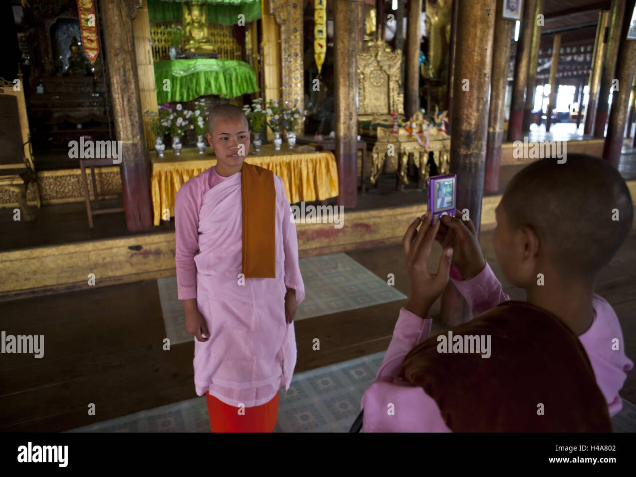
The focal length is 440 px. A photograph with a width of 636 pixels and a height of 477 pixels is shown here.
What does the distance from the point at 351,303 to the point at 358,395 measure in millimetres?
1297

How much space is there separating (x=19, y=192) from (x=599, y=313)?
5.41 metres

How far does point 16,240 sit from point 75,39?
6129 millimetres

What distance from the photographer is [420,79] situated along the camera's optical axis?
35.9ft

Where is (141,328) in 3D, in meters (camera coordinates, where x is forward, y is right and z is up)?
(3.32, -1.35, -0.69)

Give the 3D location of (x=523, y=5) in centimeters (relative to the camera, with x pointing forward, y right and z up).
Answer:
(1020, 479, 544)

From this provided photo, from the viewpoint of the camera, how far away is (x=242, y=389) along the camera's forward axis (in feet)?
5.76

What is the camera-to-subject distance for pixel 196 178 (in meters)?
1.78

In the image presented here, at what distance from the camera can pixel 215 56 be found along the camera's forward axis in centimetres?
742

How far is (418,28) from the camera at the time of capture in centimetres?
825

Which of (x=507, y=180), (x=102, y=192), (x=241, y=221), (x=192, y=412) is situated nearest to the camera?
(x=241, y=221)

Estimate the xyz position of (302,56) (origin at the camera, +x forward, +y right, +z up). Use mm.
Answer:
(7273, -266, 3026)

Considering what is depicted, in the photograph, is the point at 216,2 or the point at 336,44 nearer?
the point at 336,44

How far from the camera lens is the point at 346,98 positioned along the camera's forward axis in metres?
5.04

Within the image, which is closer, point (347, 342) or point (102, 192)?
point (347, 342)

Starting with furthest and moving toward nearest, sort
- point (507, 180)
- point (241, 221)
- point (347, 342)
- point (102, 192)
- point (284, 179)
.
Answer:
point (507, 180), point (102, 192), point (284, 179), point (347, 342), point (241, 221)

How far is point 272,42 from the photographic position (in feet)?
23.8

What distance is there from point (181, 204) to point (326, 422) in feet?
4.40

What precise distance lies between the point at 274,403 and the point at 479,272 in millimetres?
1153

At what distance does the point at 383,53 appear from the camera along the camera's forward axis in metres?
7.75

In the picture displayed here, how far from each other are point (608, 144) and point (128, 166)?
7309 millimetres

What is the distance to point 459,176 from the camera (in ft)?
10.6

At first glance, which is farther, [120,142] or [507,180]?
[507,180]
